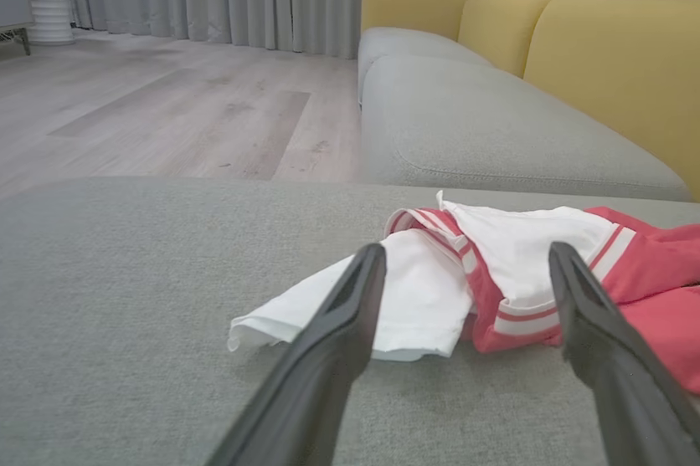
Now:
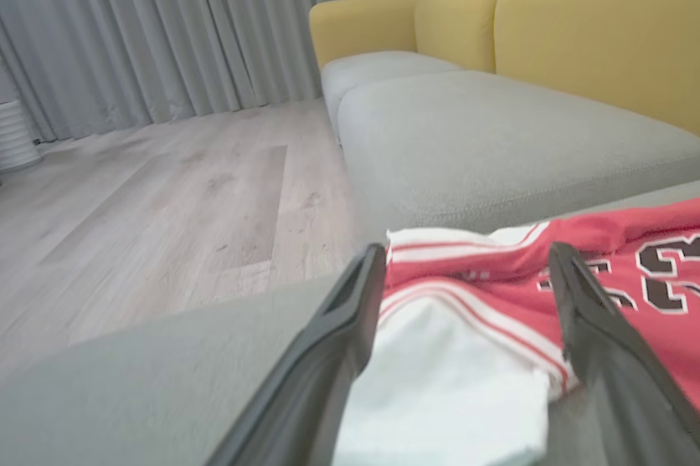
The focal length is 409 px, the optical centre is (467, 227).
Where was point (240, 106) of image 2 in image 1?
[276, 47]
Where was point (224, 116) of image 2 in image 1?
[258, 51]
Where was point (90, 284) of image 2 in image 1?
[94, 163]
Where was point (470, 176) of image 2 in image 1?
[465, 147]
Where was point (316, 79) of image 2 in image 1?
[355, 41]
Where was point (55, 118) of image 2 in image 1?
[96, 8]
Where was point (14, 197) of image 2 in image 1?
[40, 69]
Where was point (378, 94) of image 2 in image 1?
[408, 65]
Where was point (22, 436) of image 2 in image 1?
[50, 214]
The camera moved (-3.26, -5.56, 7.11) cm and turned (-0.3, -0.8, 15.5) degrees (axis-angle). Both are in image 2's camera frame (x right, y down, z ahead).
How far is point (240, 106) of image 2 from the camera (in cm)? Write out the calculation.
In image 1: (276, 47)
Lens distortion: small
With the camera's turn undone = (276, 47) rotated by (0.3, 0.8, -15.5) degrees = (241, 102)
Shift in y = 102 - 106 = -4 px, too small to triangulate
Estimated depth ≈ 317.2 cm
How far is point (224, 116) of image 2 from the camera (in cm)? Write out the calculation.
In image 1: (258, 51)
Lens distortion: small
With the camera's turn undone = (258, 51) rotated by (0.3, 0.8, -15.5) degrees = (225, 111)
Shift in y = 111 - 116 = -5 px, too small to triangulate
Estimated depth ≈ 295.2 cm
